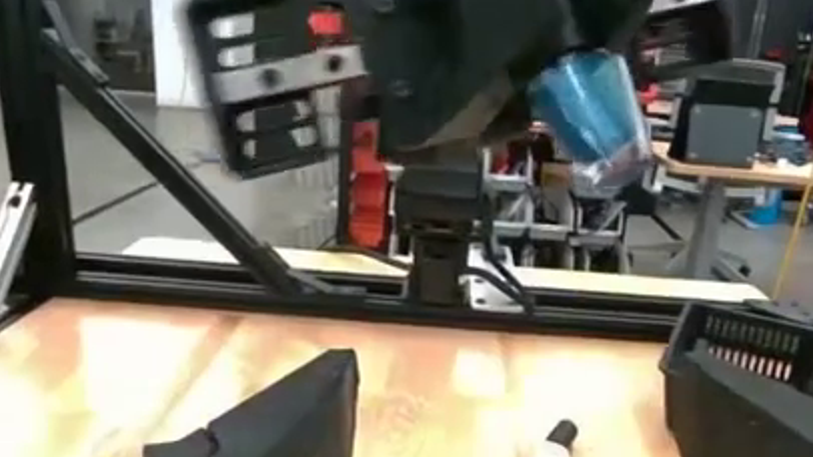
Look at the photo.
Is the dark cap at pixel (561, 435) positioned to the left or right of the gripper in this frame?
Right

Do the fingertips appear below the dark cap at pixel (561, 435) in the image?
No

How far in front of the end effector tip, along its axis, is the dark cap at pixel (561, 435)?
0.268 metres

